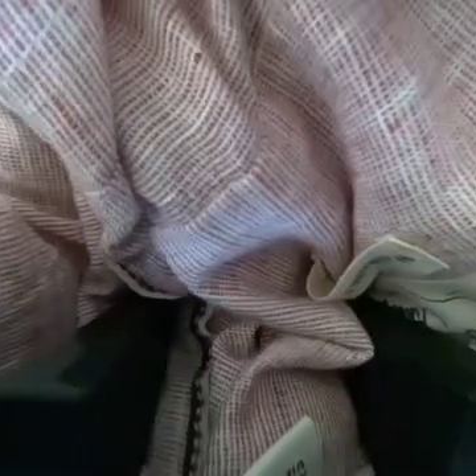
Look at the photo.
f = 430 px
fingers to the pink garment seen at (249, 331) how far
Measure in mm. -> 26
